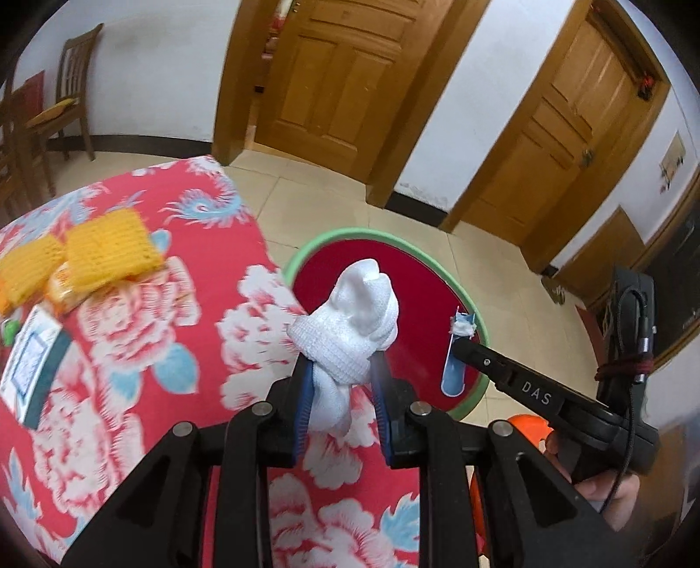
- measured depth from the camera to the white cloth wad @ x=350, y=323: 11.5 centimetres
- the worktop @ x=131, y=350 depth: 14.3 centimetres
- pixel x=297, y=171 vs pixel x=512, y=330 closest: pixel x=512, y=330
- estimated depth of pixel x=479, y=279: 132.5 centimetres
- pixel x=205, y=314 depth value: 18.4 centimetres
